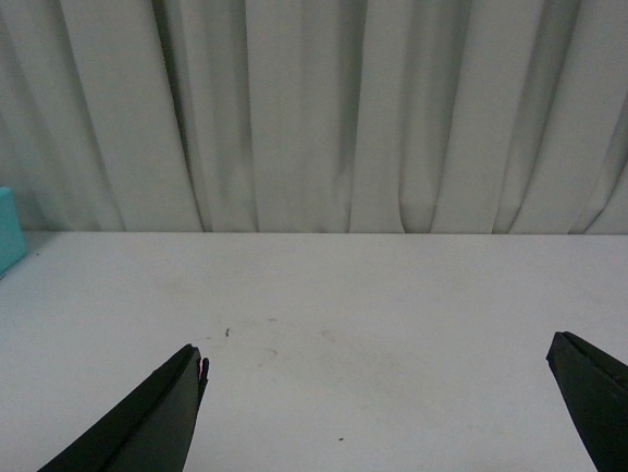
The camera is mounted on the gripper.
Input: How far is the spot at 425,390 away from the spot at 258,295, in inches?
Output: That's roughly 9.3 in.
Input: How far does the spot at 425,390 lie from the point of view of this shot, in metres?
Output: I'd estimate 0.413 m.
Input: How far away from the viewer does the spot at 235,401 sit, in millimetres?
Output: Somewhere near 406 mm.
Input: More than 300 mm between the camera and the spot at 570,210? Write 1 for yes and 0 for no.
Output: 1
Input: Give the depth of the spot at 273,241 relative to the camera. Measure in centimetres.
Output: Approximately 66.6 cm.
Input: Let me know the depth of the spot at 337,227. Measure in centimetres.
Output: Looks like 63.6 cm.
